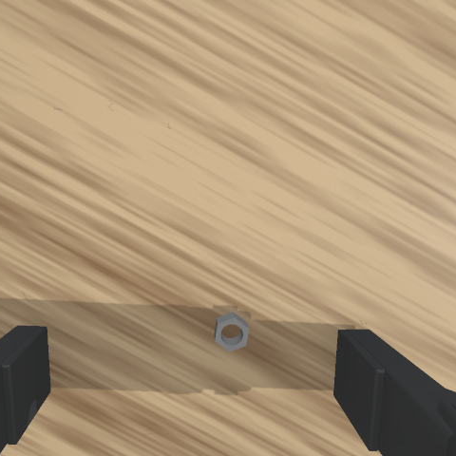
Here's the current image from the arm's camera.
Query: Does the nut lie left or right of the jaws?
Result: right
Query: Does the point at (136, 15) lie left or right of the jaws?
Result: left
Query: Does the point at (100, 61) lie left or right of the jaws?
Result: left
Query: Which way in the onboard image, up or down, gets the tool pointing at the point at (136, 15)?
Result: up
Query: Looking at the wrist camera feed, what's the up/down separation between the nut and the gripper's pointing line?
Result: up: 7 millimeters
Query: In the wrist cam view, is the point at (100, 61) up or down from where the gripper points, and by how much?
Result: up: 91 millimeters
